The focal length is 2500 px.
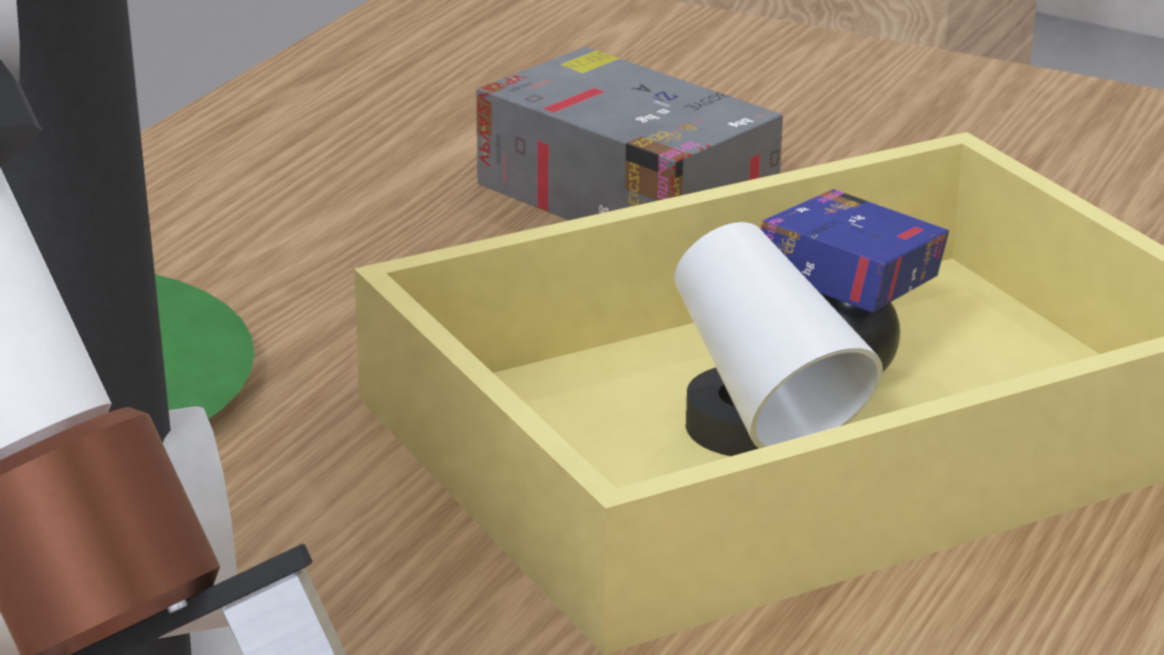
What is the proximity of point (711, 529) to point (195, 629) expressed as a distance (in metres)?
0.235

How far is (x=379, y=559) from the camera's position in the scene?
1160 mm

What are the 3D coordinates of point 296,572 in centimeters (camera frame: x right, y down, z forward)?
(-7.5, 6.4, 65.6)

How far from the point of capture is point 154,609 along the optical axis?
0.638 metres

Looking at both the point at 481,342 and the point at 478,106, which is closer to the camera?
the point at 481,342

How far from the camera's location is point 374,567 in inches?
45.44

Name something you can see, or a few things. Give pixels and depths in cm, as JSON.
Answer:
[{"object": "cup", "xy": [774, 337], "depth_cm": 118.4}]

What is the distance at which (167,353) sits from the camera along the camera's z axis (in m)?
1.325

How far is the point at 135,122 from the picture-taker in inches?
36.97

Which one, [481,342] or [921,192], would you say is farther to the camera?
[921,192]

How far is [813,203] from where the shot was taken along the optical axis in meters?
1.307

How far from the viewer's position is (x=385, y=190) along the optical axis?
1527mm

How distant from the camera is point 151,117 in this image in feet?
11.172

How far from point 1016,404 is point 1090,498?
8.4 cm

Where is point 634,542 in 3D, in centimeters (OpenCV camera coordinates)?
(2.2, 9.2, 107.5)

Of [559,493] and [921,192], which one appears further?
[921,192]

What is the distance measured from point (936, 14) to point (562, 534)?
71.77 inches

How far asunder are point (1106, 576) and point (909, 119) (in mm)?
543
